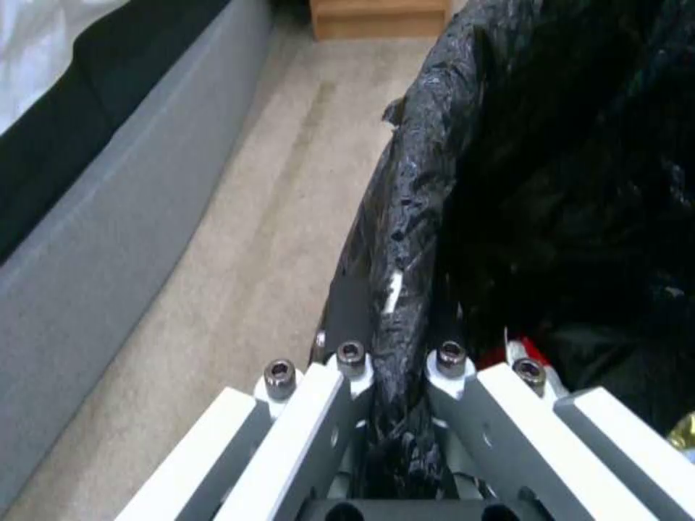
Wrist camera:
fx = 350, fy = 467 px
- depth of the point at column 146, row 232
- 57.0 cm.
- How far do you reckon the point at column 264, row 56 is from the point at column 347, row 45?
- 24.7 cm.
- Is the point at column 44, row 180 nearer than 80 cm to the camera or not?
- Yes.
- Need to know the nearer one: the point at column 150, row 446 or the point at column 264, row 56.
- The point at column 150, row 446.
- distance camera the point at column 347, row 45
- 104.6 cm.
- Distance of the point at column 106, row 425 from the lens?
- 49.0 cm.
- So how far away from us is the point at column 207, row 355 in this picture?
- 53.2 cm.
